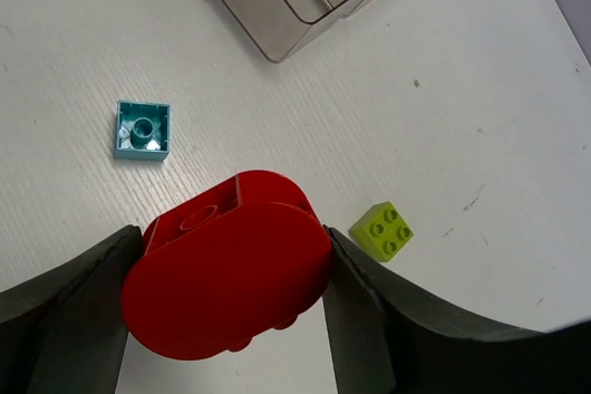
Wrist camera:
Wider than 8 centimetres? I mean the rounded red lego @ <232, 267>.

no

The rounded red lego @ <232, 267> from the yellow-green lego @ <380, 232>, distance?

about 21.4 centimetres

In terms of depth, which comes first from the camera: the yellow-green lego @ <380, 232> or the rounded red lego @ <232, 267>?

the rounded red lego

